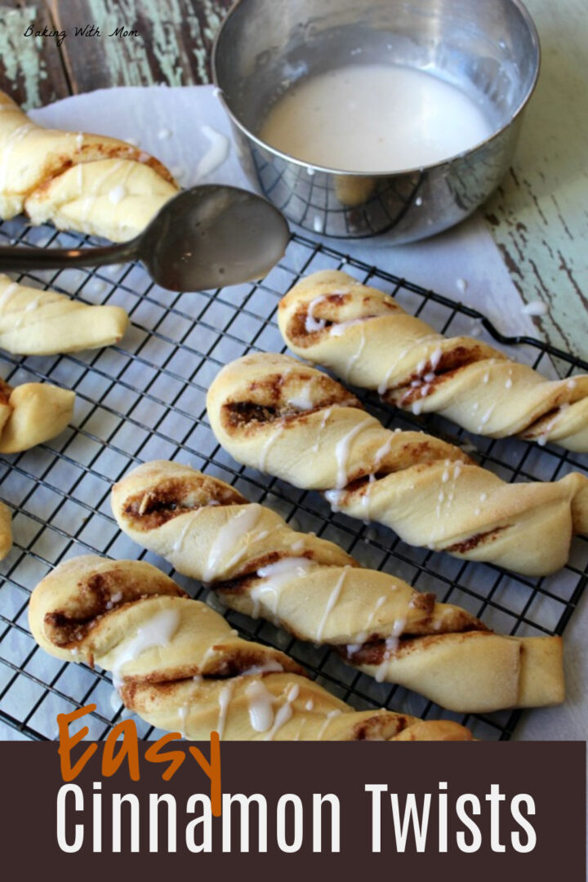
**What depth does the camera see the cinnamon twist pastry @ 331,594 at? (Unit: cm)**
roughly 50.7 centimetres

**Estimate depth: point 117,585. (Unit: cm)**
roughly 50.3 centimetres

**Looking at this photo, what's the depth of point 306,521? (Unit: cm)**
roughly 54.9 centimetres

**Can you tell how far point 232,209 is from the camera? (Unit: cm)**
roughly 56.5 centimetres

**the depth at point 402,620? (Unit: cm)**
roughly 50.4 centimetres

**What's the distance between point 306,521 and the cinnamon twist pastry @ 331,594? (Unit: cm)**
roughly 4.8 centimetres

